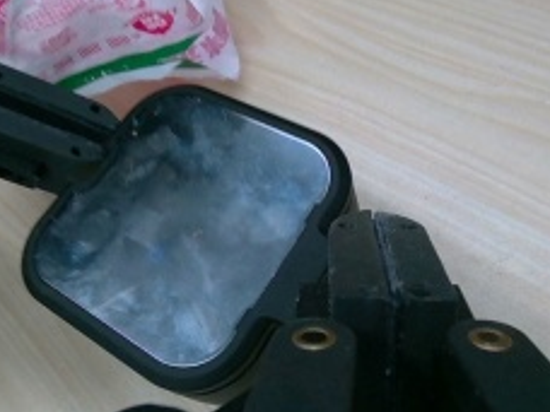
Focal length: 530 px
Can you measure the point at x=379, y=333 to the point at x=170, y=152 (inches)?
3.6 in

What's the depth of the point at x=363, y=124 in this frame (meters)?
0.247 m

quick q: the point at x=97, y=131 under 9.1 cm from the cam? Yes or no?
no

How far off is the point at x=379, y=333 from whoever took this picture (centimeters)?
7.5 cm

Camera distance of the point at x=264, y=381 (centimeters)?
6.2 cm

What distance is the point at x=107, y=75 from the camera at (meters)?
0.221 m

